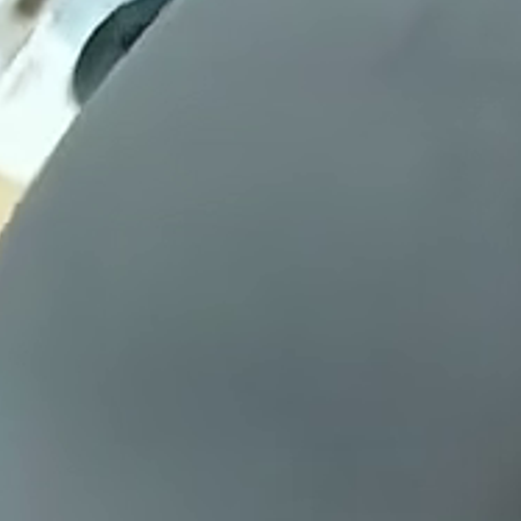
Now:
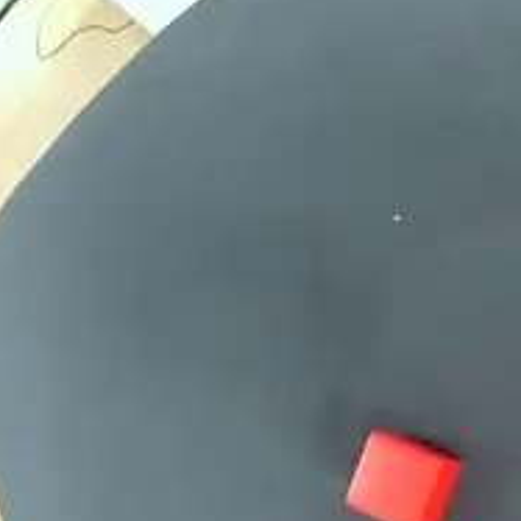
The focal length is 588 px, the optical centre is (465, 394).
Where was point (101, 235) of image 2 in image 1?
[4, 502]
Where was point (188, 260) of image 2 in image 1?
out of view
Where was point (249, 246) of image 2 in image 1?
[143, 512]
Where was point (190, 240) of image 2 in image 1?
[87, 508]
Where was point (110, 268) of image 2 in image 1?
out of view
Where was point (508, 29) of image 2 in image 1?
[341, 189]
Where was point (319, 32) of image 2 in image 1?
[143, 234]
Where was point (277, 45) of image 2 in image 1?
[106, 259]
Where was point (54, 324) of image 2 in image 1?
out of view
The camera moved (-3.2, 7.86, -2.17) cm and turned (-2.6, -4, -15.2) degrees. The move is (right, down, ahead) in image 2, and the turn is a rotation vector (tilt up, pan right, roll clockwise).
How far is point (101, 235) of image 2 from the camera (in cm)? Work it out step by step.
Same point in image 1: (4, 502)
Lens distortion: too large to triangulate
Depth ≈ 30.4 cm
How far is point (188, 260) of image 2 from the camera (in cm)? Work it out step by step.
Same point in image 1: out of view, so can't triangulate
Depth ≈ 28.2 cm
